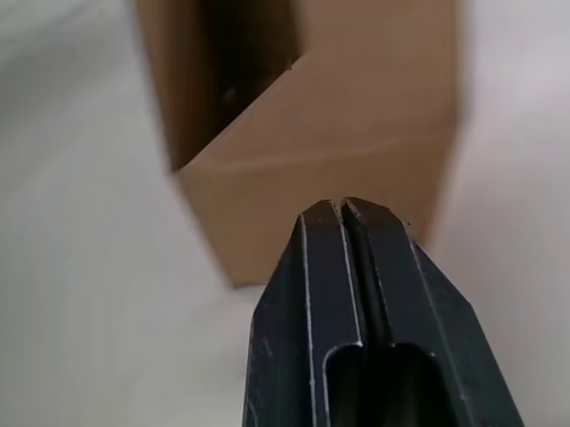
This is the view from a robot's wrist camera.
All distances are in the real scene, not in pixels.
The spot at x=318, y=234 to the spot at x=482, y=367, how far?
roughly 3 centimetres
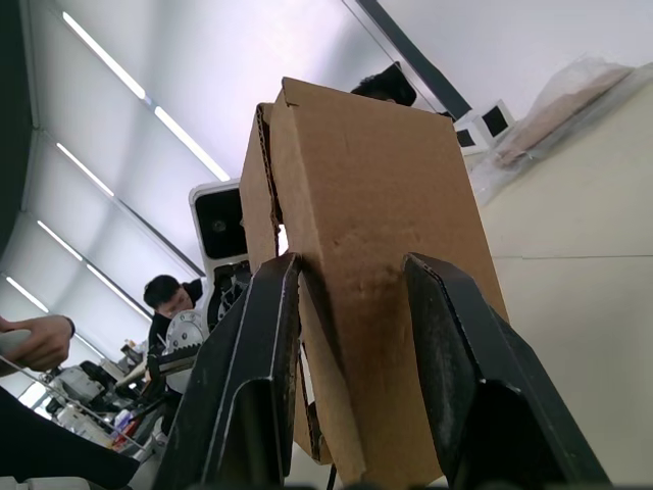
The spot at x=358, y=476 to the spot at x=208, y=314, how far?
roughly 17 centimetres
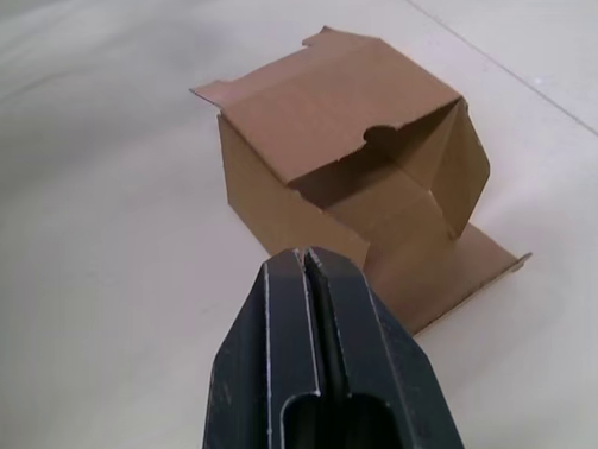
The spot at x=228, y=141 to the spot at x=14, y=94, how far?
roughly 24 centimetres
